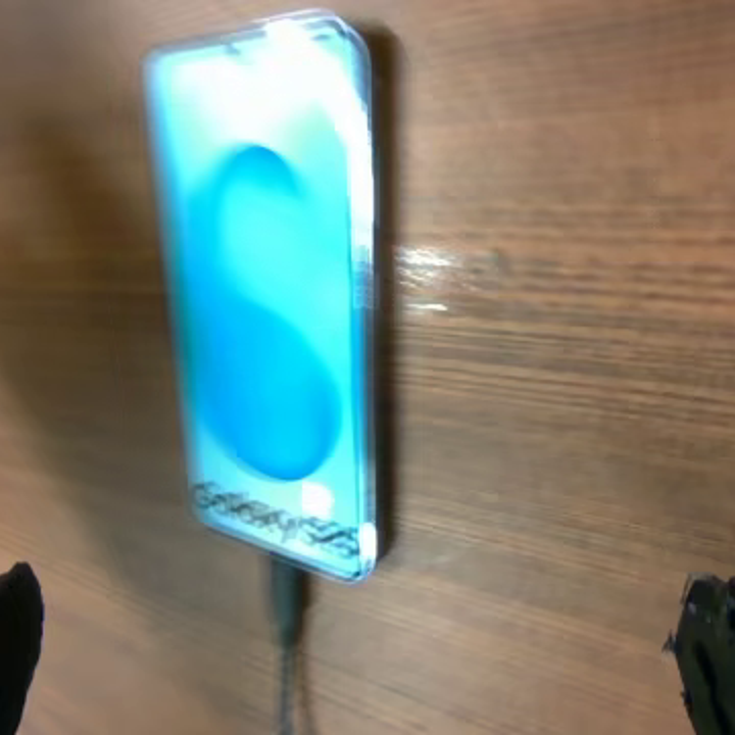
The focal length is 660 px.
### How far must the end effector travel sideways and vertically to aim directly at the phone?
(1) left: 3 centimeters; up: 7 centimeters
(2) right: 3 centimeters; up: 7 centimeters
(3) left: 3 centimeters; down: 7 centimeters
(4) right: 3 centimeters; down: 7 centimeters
1

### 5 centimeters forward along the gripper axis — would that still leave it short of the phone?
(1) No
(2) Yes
2

